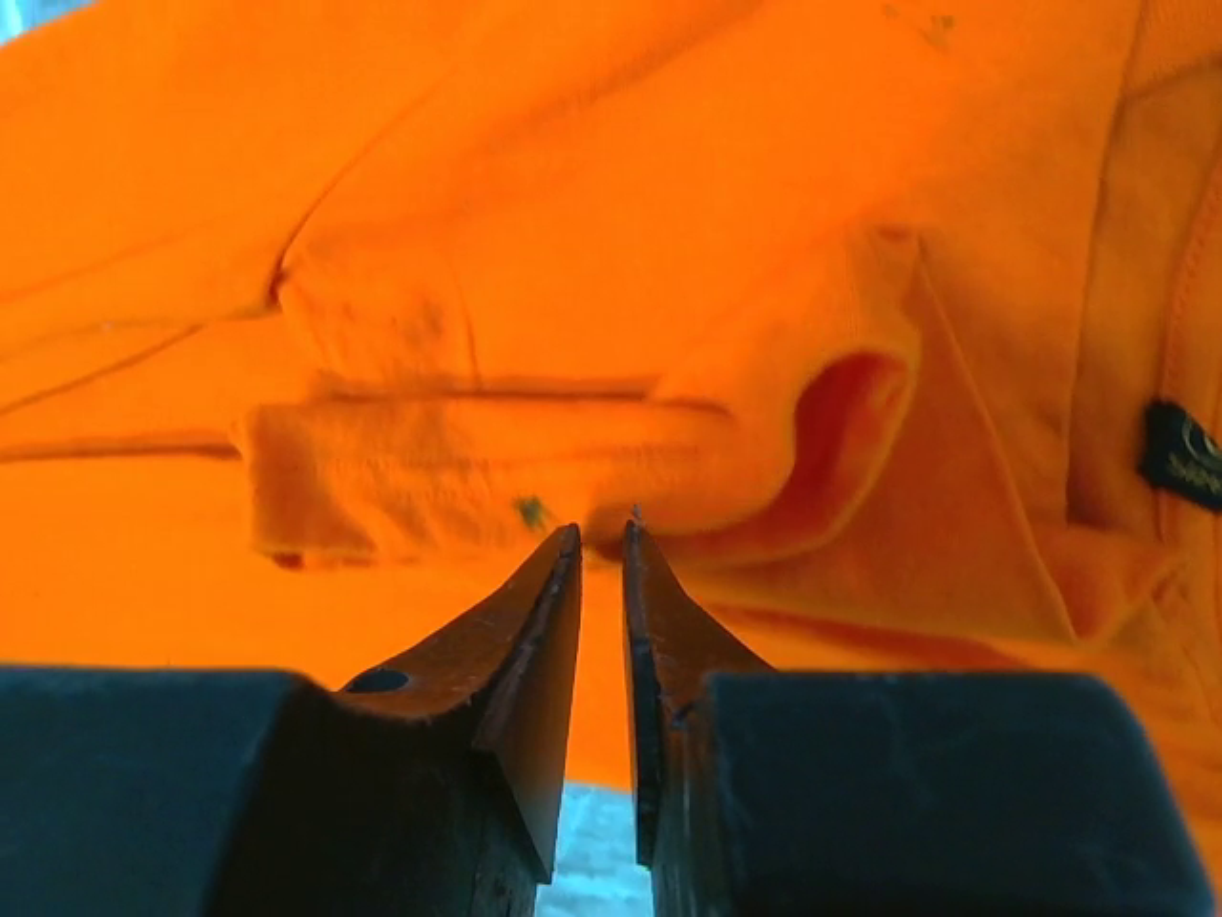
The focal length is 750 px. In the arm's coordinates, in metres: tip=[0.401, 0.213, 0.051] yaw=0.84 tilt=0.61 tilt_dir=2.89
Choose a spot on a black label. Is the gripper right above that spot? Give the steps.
Black label: pixel (1180, 463)
Spot straight below the gripper: (618, 524)
Offset right in the picture: about 0.103 m
Offset up in the picture: about 0.020 m
Picture right, in the arm's axes = (cos(yaw), sin(yaw)) = (cos(0.84), sin(0.84)) = (0.667, 0.745)
Picture up, in the arm's axes = (-sin(yaw), cos(yaw)) = (-0.745, 0.667)
Move = offset right * picture right + offset up * picture up = 0.103 * (0.667, 0.745) + 0.020 * (-0.745, 0.667) = (0.054, 0.090) m
Goal = tip + move = (0.401, 0.213) + (0.054, 0.090) = (0.455, 0.303) m
Length of the move = sqrt(0.054^2 + 0.090^2) = 0.105 m
Lined up (within 0.02 m)? 0.105 >= 0.02, so no
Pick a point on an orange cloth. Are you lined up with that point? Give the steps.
Orange cloth: pixel (837, 285)
Spot straight below the gripper: (618, 524)
Offset right in the picture: about 0.041 m
Offset up in the picture: about 0.050 m
Picture right, in the arm's axes = (cos(yaw), sin(yaw)) = (cos(0.84), sin(0.84)) = (0.667, 0.745)
Picture up, in the arm's axes = (-sin(yaw), cos(yaw)) = (-0.745, 0.667)
Move = offset right * picture right + offset up * picture up = 0.041 * (0.667, 0.745) + 0.050 * (-0.745, 0.667) = (-0.010, 0.064) m
Goal = tip + move = (0.401, 0.213) + (-0.010, 0.064) = (0.391, 0.277) m
Length of the move = sqrt((-0.010)^2 + 0.064^2) = 0.065 m
Lined up (within 0.02 m)? 0.065 >= 0.02, so no
